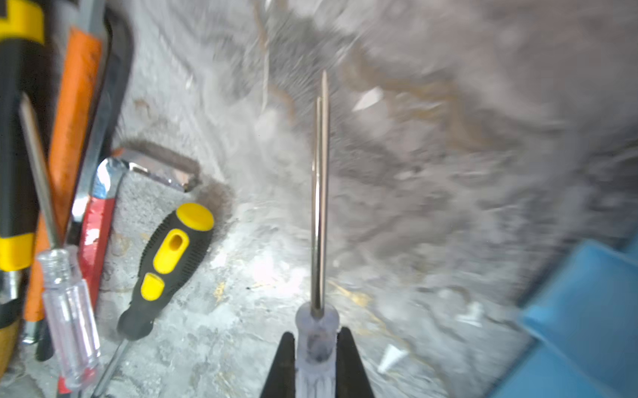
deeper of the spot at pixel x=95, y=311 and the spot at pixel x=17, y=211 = The spot at pixel x=95, y=311
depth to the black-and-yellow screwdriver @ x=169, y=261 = 4.6 inches
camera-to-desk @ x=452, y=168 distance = 4.9 inches
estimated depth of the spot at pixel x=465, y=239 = 5.1 inches
